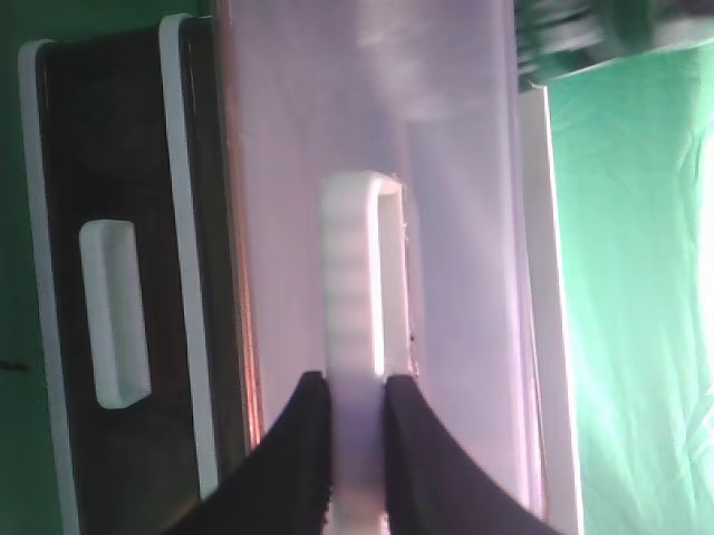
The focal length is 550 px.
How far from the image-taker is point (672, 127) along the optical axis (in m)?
0.463

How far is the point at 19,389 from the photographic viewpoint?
0.310 meters

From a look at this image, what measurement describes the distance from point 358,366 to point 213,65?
265 mm

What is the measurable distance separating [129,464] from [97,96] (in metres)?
0.220

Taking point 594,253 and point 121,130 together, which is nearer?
point 121,130

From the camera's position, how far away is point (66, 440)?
0.328 m

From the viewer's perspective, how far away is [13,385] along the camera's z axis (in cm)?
30.7

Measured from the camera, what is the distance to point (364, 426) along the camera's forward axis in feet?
0.343

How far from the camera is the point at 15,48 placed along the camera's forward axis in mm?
335

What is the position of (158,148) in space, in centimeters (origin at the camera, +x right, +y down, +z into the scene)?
(-11.9, -5.8, 32.6)

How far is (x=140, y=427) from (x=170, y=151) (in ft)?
0.535

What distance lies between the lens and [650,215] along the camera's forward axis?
1.529ft

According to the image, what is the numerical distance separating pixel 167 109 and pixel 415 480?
0.981 ft

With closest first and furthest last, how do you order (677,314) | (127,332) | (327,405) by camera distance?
(327,405) → (127,332) → (677,314)

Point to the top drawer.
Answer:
(446,167)

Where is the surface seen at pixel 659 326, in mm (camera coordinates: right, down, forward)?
(253, 66, 465)

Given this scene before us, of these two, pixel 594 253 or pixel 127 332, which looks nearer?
pixel 127 332

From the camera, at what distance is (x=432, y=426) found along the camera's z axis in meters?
0.091
